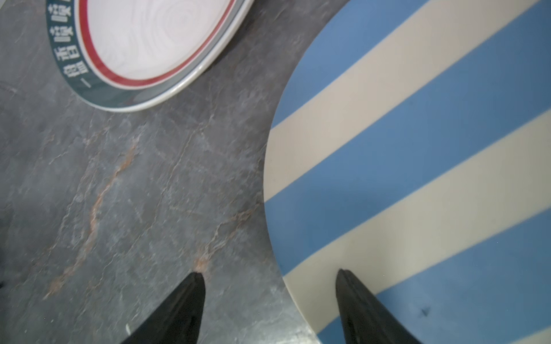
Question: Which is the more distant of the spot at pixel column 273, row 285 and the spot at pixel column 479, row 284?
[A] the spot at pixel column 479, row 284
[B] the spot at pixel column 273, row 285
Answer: [B]

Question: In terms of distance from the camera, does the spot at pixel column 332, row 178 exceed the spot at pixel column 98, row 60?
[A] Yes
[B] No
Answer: [B]

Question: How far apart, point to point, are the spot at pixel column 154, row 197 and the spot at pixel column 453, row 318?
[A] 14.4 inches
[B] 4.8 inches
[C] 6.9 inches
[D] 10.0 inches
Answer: [C]

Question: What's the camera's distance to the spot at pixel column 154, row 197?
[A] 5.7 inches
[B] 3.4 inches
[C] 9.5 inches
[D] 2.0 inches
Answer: [A]

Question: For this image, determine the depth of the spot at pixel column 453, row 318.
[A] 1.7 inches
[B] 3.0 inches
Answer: [B]

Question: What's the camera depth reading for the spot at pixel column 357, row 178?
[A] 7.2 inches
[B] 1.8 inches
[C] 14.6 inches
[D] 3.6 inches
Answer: [D]

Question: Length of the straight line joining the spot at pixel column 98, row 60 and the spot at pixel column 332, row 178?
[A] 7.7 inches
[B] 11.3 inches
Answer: [A]

